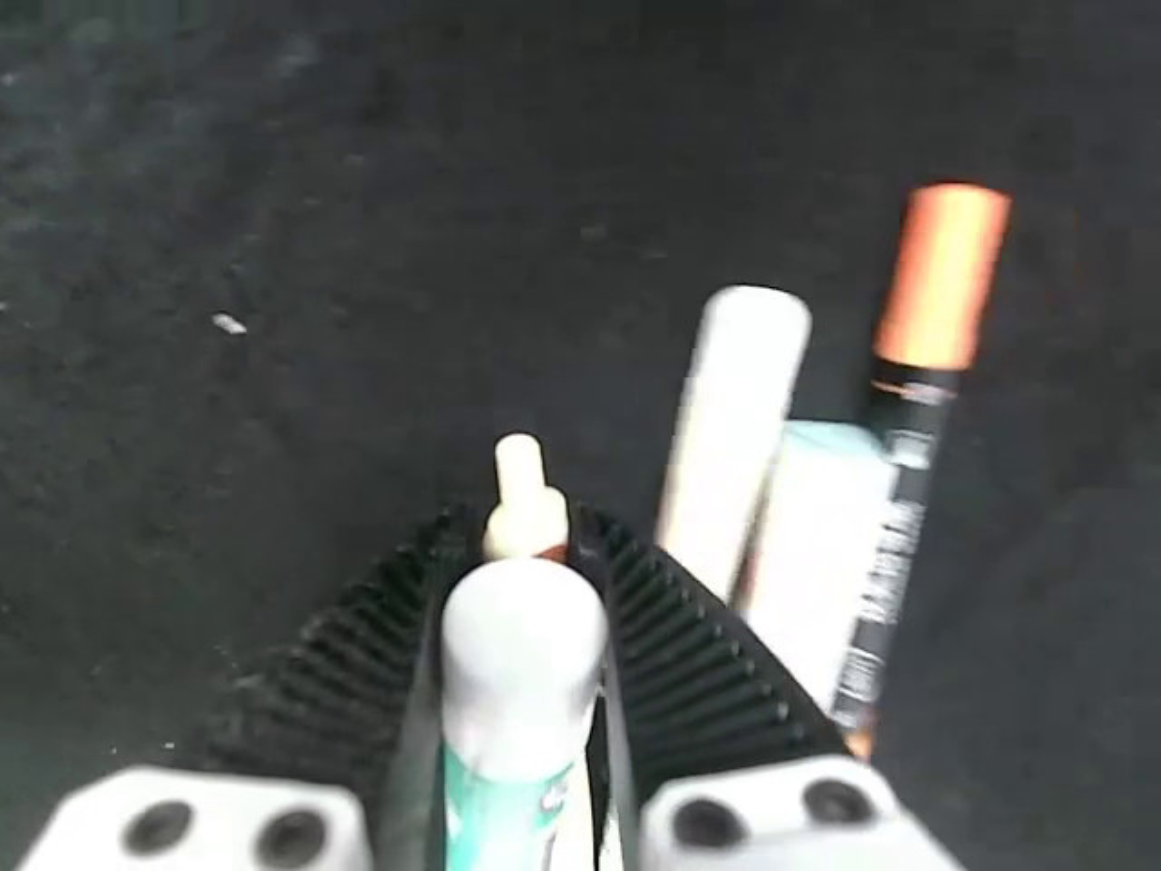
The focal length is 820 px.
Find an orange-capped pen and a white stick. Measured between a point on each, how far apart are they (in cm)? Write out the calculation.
Orange-capped pen: at (926, 345), depth: about 13.7 cm
White stick: at (737, 409), depth: about 14.1 cm
Offset across the image: about 3.2 cm
Depth offset = 14.1 - 13.7 = 0.4 cm
Total distance = sqrt(offset across the image^2 + depth offset^2) = sqrt(3.2^2 + 0.4^2) = 3.2 cm
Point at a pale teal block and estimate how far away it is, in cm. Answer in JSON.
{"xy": [811, 545], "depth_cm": 13.8}
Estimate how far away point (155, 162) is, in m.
0.128
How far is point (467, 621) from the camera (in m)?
0.108
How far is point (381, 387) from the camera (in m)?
0.142
